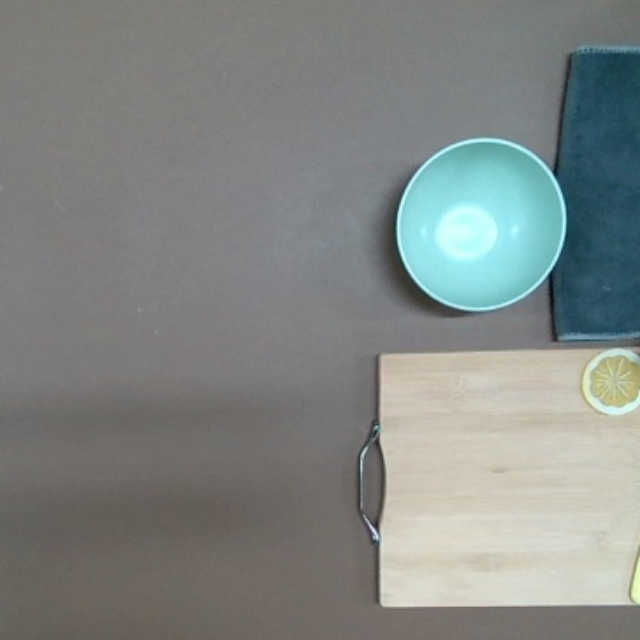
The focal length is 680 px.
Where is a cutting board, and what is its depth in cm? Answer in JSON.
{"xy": [516, 486], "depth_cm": 61.5}
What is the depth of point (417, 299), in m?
0.598
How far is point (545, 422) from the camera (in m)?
0.604
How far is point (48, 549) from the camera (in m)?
0.652
